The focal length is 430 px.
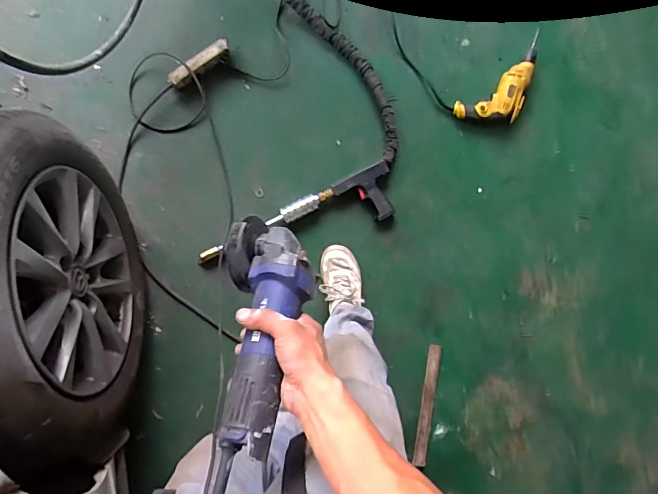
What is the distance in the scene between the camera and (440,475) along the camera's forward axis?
3.880 ft

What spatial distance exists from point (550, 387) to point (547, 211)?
0.53 m

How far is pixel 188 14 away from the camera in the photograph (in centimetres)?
118.7

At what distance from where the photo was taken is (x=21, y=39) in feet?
3.75

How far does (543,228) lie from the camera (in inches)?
52.65

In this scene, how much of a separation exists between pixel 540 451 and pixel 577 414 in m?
0.17

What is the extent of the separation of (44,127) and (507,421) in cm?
134.6

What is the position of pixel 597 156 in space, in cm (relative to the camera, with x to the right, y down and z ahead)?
(84.8, -28.6, 135.9)

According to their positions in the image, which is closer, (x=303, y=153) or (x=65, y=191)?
(x=65, y=191)

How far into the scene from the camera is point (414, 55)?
131.2 centimetres

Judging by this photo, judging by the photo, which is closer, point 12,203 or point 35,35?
point 12,203

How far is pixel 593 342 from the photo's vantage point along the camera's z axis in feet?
4.46

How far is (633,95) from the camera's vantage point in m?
1.48

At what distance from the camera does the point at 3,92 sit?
1142 mm

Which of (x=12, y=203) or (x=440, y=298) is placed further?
(x=440, y=298)

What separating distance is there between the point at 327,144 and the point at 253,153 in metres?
0.21

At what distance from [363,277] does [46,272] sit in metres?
0.77

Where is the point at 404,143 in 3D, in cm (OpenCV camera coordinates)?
(23.0, -31.6, 131.6)

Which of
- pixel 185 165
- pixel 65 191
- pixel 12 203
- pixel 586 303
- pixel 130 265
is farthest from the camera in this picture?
pixel 586 303

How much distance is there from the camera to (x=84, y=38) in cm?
117.8

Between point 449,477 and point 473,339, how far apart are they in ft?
1.25

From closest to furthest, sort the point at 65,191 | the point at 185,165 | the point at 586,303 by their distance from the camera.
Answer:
the point at 65,191 < the point at 185,165 < the point at 586,303

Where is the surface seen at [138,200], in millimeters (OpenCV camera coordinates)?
(-523, -129, 1183)
